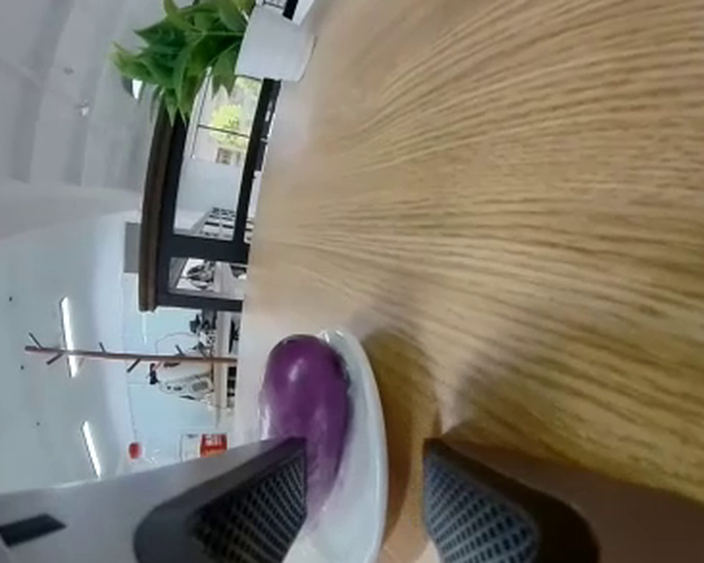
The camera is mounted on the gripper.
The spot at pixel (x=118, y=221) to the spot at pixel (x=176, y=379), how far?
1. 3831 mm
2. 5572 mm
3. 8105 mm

1. 3831 mm

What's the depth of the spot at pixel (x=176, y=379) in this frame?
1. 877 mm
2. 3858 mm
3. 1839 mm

3. 1839 mm

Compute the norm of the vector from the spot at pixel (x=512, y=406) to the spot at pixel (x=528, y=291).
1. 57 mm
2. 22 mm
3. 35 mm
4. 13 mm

3. 35 mm

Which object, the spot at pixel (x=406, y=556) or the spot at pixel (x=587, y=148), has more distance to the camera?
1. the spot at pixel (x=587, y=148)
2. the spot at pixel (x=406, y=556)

2. the spot at pixel (x=406, y=556)

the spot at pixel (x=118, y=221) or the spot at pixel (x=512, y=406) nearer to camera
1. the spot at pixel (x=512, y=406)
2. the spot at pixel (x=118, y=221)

1. the spot at pixel (x=512, y=406)

